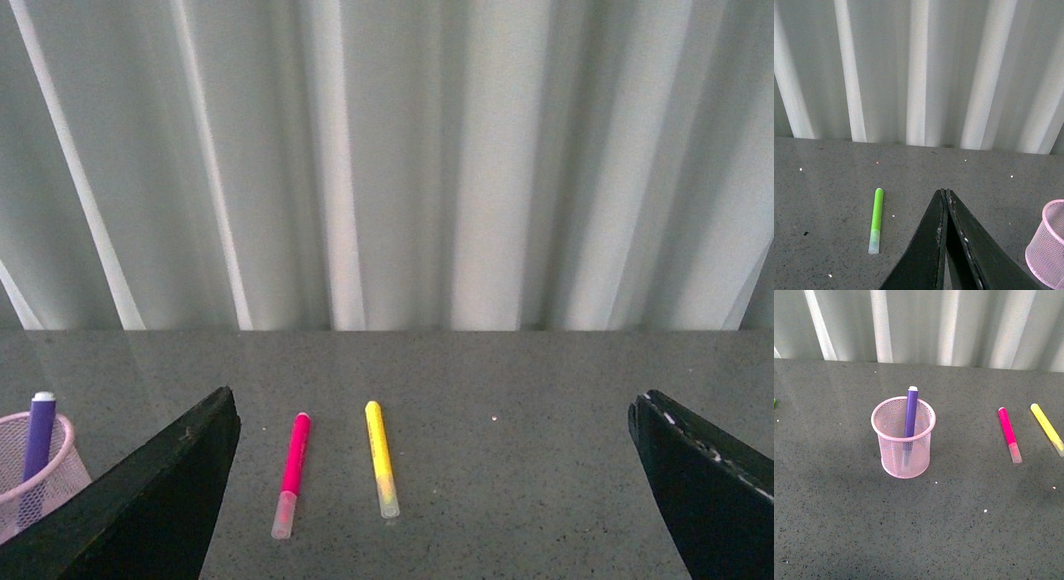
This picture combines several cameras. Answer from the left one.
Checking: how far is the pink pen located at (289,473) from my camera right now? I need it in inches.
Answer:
Roughly 17.0 inches from the viewpoint.
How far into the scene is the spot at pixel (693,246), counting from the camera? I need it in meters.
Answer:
Maybe 0.613 meters.
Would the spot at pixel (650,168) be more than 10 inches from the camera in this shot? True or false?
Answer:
true
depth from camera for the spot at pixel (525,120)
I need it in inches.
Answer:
Depth: 20.3 inches.
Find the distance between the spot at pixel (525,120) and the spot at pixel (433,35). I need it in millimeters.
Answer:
Estimated: 134 millimeters.
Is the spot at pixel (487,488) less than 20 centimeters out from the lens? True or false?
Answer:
false
